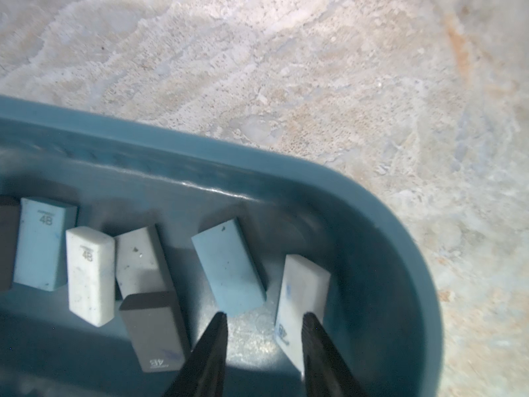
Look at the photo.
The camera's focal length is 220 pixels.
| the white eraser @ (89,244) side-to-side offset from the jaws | Left by 8.5 cm. |
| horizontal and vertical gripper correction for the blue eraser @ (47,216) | Left by 11.6 cm, then up by 2.7 cm. |
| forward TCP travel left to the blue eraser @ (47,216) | 3.7 cm. |
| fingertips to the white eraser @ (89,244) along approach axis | 2.3 cm. |
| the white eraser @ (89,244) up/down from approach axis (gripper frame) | Up by 2.2 cm. |
